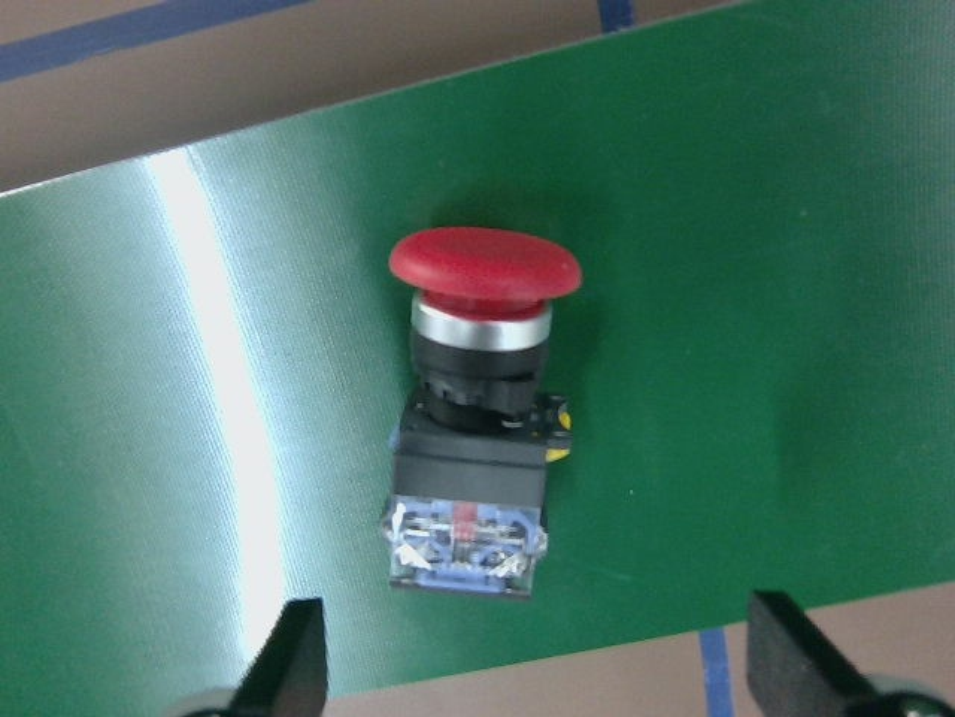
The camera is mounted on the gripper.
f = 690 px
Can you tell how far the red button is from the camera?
From where the picture was taken, the red button is about 136 millimeters away.

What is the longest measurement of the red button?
The estimate for the length of the red button is 39 millimeters.

